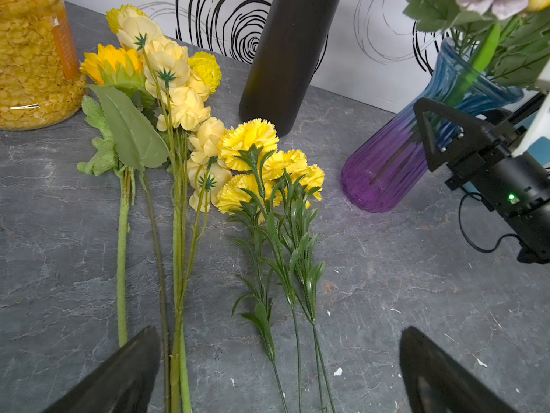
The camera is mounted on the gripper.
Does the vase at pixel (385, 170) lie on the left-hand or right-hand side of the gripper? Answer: right
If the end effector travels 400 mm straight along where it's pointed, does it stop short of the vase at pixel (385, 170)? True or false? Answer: False
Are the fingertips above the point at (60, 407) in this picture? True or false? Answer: True
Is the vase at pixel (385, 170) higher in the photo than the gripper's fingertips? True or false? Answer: True
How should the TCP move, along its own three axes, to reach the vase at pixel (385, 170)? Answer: Right 149 mm, then down 43 mm, then forward 267 mm
